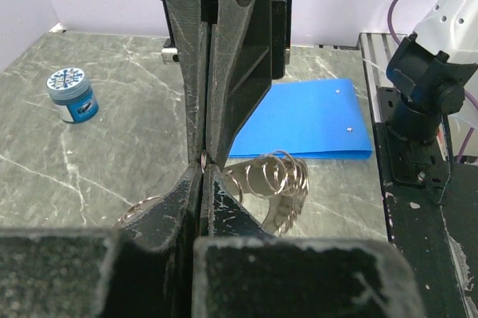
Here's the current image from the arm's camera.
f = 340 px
Q1. Edge to edge, how wide is the small blue jar near (x=69, y=87)? Roughly is fine.
A1. 0.06 m or so.

Q2. What distance is the small blue jar near (x=69, y=87) from the camera at? Roughly is fine.
A2. I'd estimate 0.53 m.

Q3. What is the true length of the small blue jar near (x=69, y=87), not its size in pixels? Roughly is fine.
A3. 0.09 m or so.

